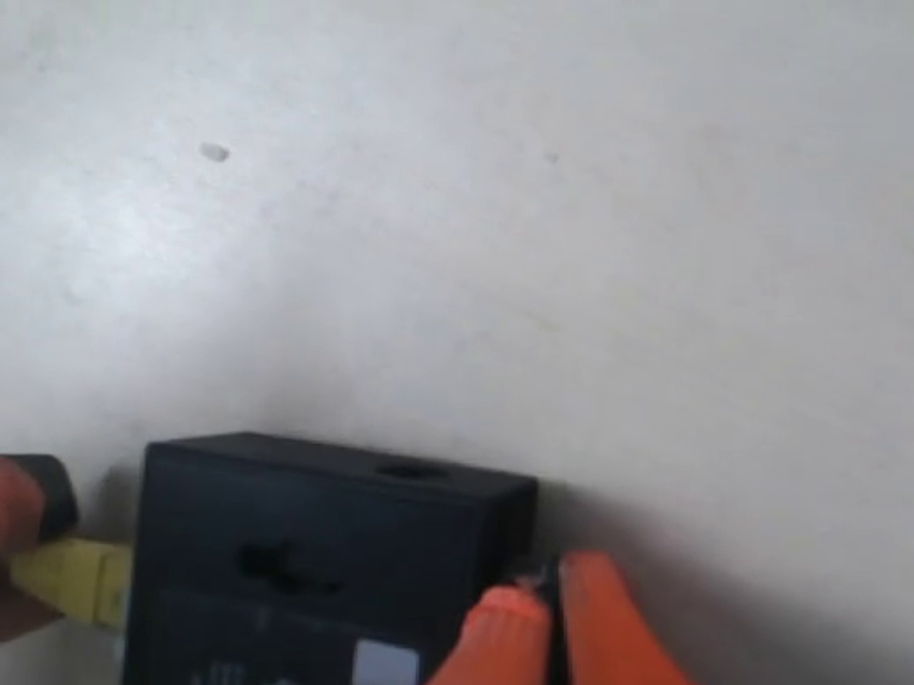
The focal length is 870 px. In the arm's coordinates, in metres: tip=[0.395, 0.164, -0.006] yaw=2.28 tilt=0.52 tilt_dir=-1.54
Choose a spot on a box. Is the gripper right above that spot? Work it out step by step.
Box: pixel (300, 599)
Going straight down, the gripper lands at: (583, 598)
Error right in the image ≈ -0.027 m
Error up in the image ≈ 0.004 m
Image right, in the arm's axes = (cos(yaw), sin(yaw)) = (cos(2.28), sin(2.28)) = (-0.651, 0.759)
Image up, in the arm's axes = (-sin(yaw), cos(yaw)) = (-0.759, -0.651)
Move = error right × image right + error up × image up = -0.027 × (-0.651, 0.759) + 0.004 × (-0.759, -0.651) = (0.015, -0.023) m
Goal = tip + move = (0.395, 0.164) + (0.015, -0.023) = (0.410, 0.141) m
Length of the move = √(0.015² + (-0.023)²) = 0.027 m
Lined up (within 0.02 m)? 0.027 ≥ 0.02, so no
